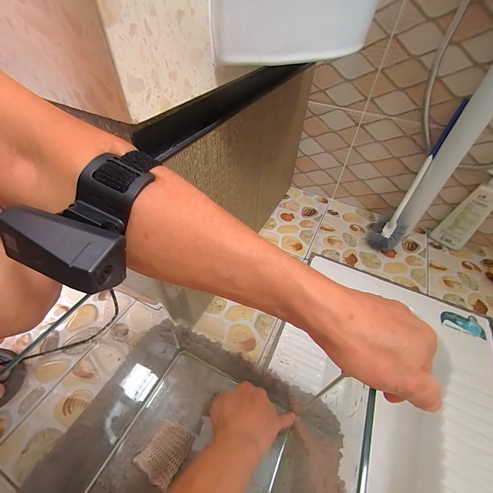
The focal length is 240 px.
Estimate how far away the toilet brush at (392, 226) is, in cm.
60.8
